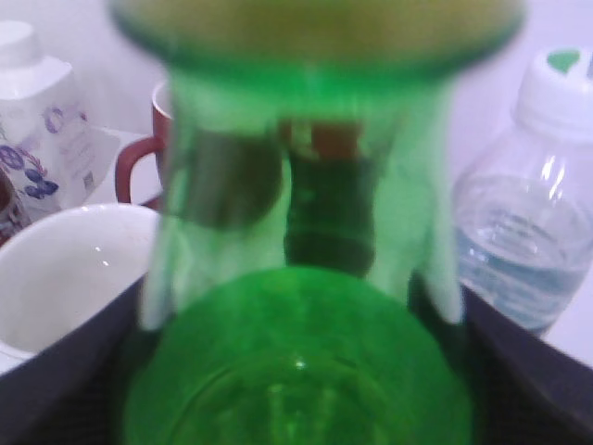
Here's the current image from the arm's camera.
<question>How far away from the viewer does pixel 60,356 sit? (in inches) Just the number.</question>
<answer>3.1</answer>
<question>Which is the more faraway one, pixel 579,317 or pixel 88,330?</question>
<answer>pixel 579,317</answer>
<question>Depth comparison between pixel 167,31 and pixel 76,346: which is farther?</question>
<answer>pixel 167,31</answer>
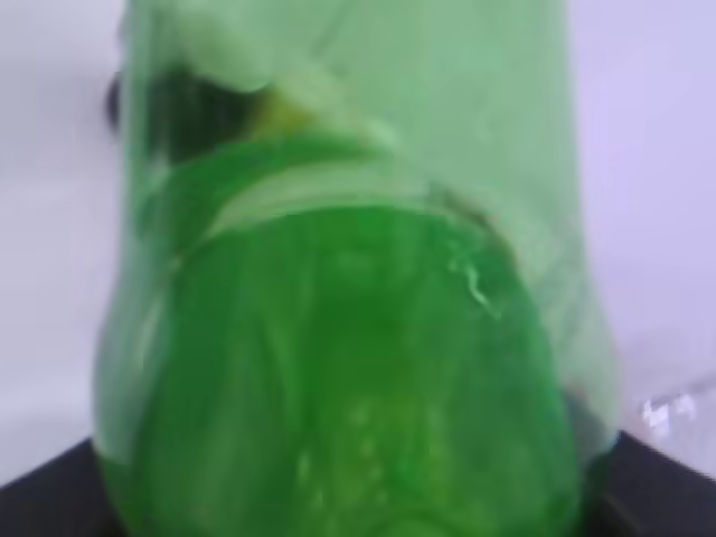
<question>How far away from the viewer does pixel 100,191 sit? (in inches) Just the number.</question>
<answer>13.7</answer>
<question>Which is the more faraway one, pixel 678,502 or pixel 28,166?</question>
<answer>pixel 28,166</answer>
